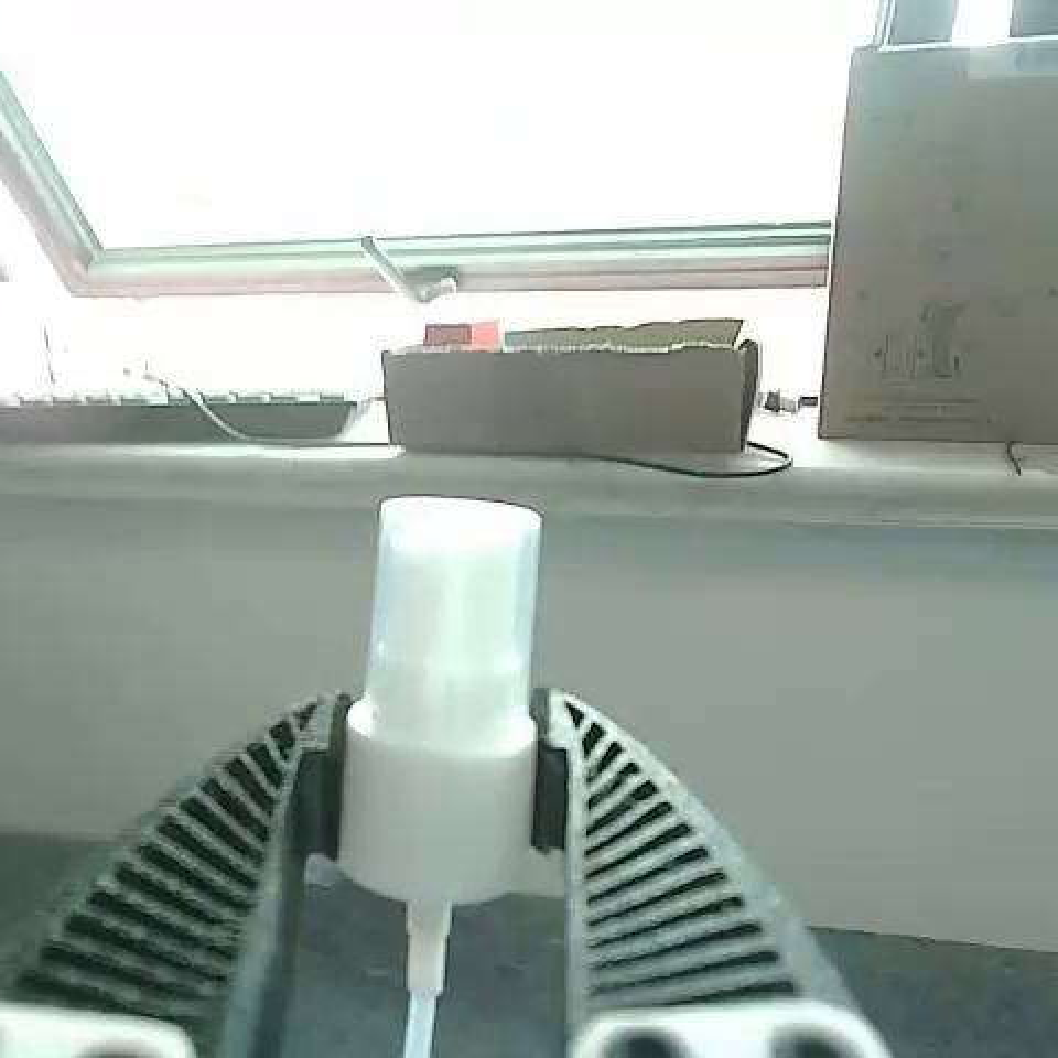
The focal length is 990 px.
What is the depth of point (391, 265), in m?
0.900
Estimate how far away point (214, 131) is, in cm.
91.6
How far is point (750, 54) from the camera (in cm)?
78.3
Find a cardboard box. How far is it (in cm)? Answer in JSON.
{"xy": [979, 285], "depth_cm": 47.5}
